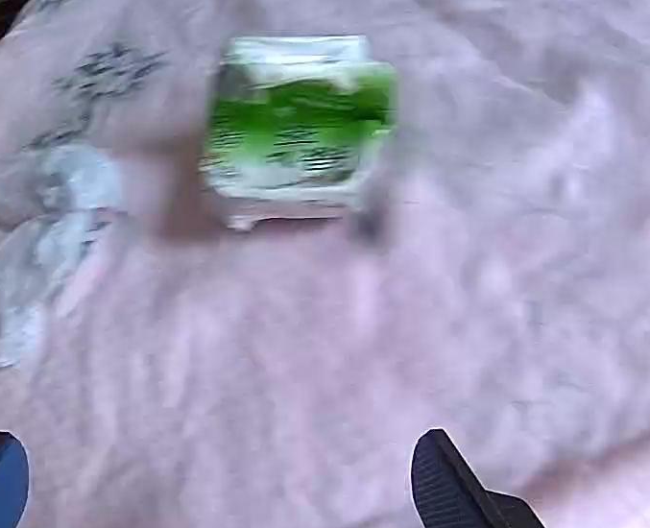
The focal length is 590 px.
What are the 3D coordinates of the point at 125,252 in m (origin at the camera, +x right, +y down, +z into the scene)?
(-0.097, -0.006, 0.279)

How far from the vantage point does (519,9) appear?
0.960 ft

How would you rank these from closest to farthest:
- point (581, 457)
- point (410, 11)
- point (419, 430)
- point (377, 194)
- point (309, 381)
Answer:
point (581, 457) → point (419, 430) → point (309, 381) → point (377, 194) → point (410, 11)

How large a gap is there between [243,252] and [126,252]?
6.5 centimetres

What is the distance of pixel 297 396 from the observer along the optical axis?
21.9cm

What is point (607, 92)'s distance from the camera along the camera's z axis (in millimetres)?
249

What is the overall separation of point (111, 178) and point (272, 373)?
12.7cm

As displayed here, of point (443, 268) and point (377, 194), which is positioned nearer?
point (443, 268)

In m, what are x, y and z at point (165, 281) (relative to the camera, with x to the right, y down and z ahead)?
(-0.072, 0.008, 0.262)

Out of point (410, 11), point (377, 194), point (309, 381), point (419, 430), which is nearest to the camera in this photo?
point (419, 430)

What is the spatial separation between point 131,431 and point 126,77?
236 millimetres

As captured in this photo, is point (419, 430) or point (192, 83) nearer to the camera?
point (419, 430)

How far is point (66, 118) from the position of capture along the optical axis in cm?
35.4

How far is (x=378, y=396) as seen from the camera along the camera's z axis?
8.28 inches

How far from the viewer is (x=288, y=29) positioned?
0.331 meters

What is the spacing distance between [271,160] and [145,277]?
80 millimetres

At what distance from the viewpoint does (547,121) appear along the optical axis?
250 mm

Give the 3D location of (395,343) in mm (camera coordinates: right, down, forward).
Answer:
(27, 29, 219)

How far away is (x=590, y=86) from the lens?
253 millimetres

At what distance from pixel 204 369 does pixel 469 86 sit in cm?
18.0

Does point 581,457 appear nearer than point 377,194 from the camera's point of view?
Yes

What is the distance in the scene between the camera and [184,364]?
0.238 meters

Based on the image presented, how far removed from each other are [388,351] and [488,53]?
0.164 metres
